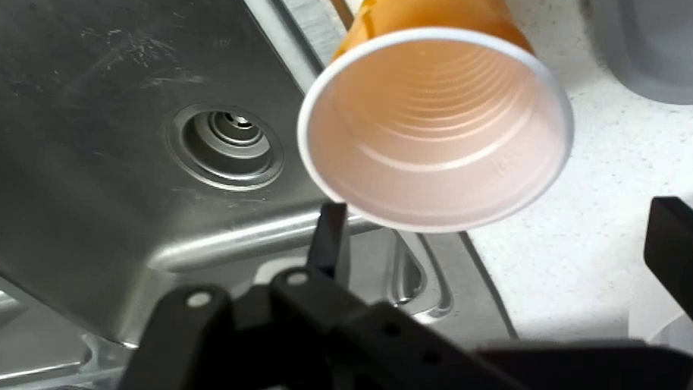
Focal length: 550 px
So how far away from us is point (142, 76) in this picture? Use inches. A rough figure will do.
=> It's roughly 20 in from the lens.
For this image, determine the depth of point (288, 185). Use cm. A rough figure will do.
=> Roughly 57 cm.
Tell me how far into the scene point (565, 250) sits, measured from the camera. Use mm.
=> Roughly 408 mm.
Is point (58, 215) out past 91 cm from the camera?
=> no
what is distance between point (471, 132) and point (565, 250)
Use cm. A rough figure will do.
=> Straight line: 22 cm.
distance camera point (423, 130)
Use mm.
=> The depth is 238 mm.
